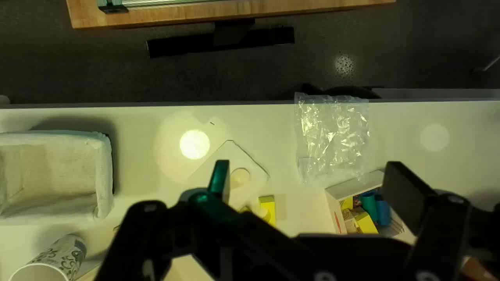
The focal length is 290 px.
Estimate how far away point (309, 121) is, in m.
0.583
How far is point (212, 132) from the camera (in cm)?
55.6
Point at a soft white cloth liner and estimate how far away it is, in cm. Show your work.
Position in the image: (56, 165)
Edge pixels: (55, 130), (56, 222)
Size in pixels = sqrt((56 - 55)^2 + (222 - 130)^2) = 92 px
True size ≈ 14.6 cm
Distance = focal length * true size / size in pixels = 290 * 14.6 / 92 = 46.0 cm
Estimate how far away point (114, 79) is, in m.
1.282
